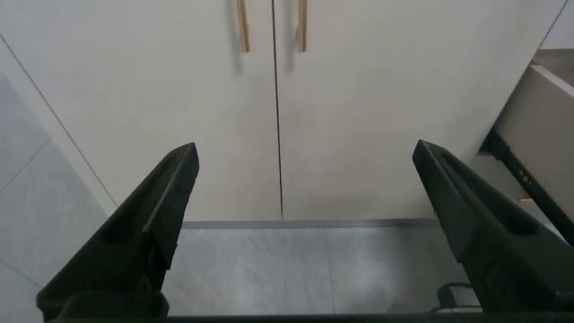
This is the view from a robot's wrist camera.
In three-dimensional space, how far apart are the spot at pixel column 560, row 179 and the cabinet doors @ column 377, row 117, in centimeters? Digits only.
28.5
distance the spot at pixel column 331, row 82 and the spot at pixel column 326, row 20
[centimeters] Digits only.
10.0
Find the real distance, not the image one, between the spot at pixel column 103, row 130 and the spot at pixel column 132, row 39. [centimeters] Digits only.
20.4
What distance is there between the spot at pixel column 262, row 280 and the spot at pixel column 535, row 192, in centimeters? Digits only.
60.0
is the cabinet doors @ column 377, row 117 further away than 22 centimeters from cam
yes
